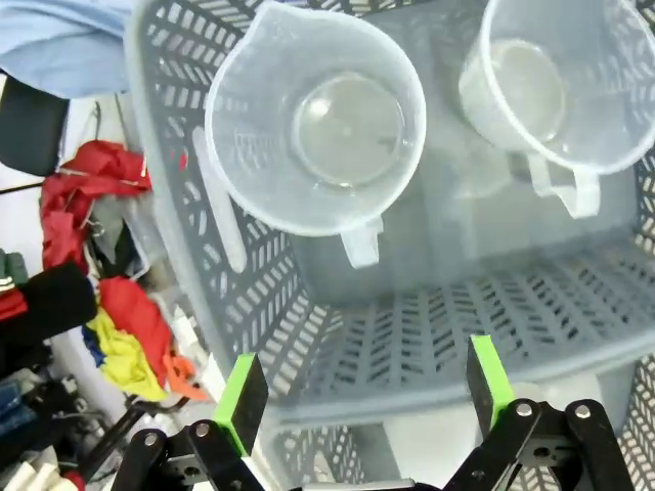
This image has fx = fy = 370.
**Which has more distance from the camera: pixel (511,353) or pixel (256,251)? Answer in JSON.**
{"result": "pixel (256,251)"}

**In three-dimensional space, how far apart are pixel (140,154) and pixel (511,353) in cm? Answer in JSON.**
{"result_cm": 143.8}

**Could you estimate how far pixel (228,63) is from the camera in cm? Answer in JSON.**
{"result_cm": 14.6}

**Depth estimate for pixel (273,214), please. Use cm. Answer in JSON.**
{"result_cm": 16.2}

